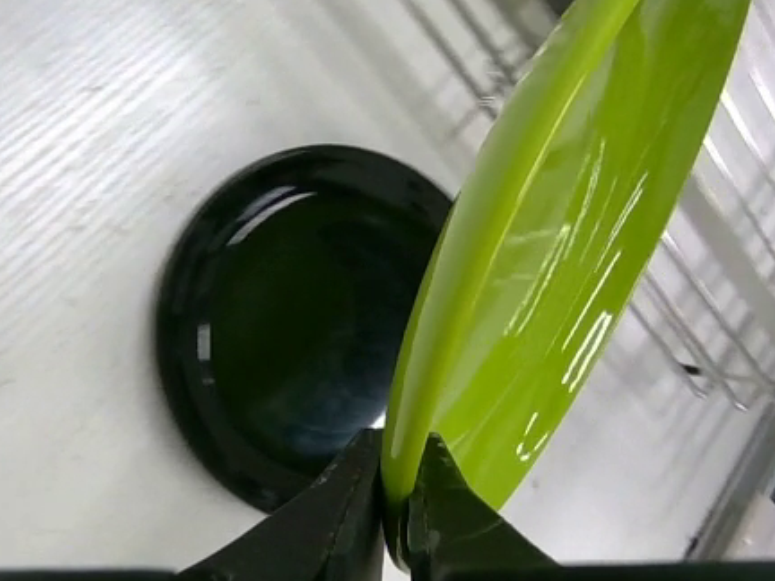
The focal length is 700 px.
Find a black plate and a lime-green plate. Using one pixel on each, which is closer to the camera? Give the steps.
Black plate: at (293, 277), depth ≈ 27.1 cm
Lime-green plate: at (564, 207), depth ≈ 17.9 cm
Comparison: 17.9 < 27.1
Closer to the camera: lime-green plate
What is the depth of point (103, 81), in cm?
24.5
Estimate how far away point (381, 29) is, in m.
0.30
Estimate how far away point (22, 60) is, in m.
0.23
